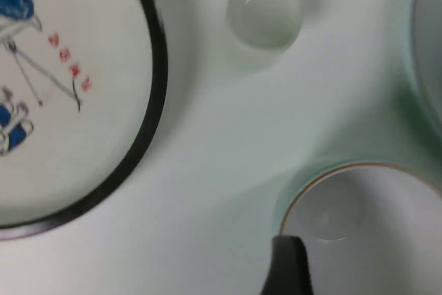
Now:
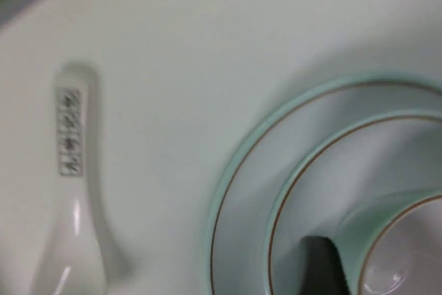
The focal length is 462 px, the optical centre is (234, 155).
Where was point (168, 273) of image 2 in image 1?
[359, 13]
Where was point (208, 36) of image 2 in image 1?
out of view
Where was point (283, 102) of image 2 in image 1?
out of view
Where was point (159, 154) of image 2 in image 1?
out of view
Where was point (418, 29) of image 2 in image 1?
out of view
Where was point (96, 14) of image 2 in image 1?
out of view
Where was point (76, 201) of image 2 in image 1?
out of view
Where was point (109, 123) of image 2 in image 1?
out of view
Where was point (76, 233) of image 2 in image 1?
out of view
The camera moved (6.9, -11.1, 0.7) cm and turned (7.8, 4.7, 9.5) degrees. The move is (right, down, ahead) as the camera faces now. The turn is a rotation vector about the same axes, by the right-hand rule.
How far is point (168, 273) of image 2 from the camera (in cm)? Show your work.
Match in image 1: (359, 13)
Lens distortion: small
Without the rotation = (359, 13) rotated by (-7.8, -4.7, -9.5) degrees = (297, 66)
Disparity in y = 66 − 273 = -207 px
Pixels from centre = 66 − 155 = -89 px
Depth = (focal length × move down − pixels from centre × move ahead) ÷ disparity = (462 × (-11.1) − (-89) × 0.7) ÷ (-207) = (-5128.2 − (-62.3)) ÷ (-207) = -5065.9 ÷ (-207) = 24.5 cm
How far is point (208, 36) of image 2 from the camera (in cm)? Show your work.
Match in image 1: out of view, so can't triangulate
Estimated depth ≈ 24.0 cm
